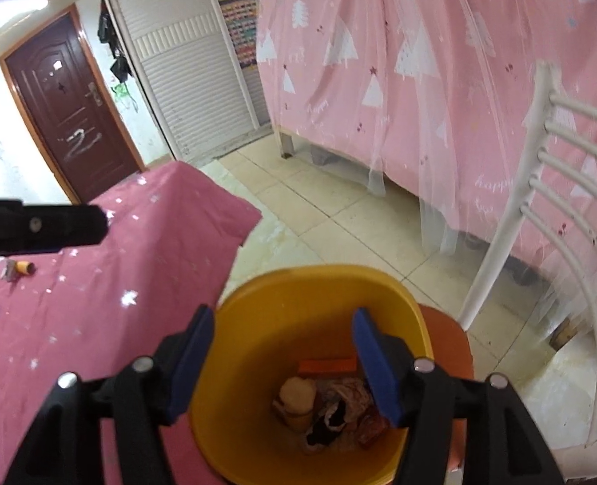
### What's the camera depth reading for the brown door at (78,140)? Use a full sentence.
The distance between the lens and the brown door at (78,140) is 1.87 m.

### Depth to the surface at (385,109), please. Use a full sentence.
The surface at (385,109) is at a depth of 0.95 m.

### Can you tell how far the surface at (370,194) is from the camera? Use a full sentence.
The camera's distance to the surface at (370,194) comes out to 1.40 m.

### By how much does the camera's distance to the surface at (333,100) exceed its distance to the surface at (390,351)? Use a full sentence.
Along the optical axis, the surface at (333,100) lies beyond the surface at (390,351) by 1.08 m.

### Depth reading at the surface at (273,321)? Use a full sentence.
The surface at (273,321) has a depth from the camera of 0.33 m.

